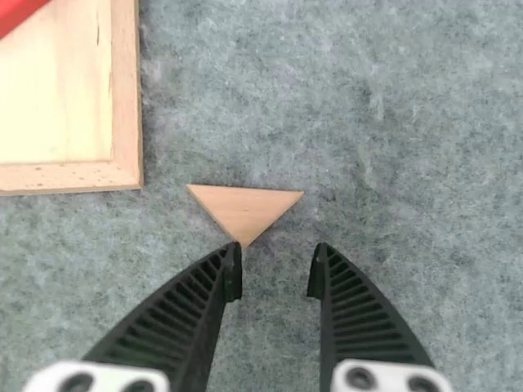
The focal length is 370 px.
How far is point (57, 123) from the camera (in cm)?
15.0
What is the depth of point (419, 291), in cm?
16.4
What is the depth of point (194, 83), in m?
0.167
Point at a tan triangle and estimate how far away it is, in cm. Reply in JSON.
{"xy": [243, 211], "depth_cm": 15.0}
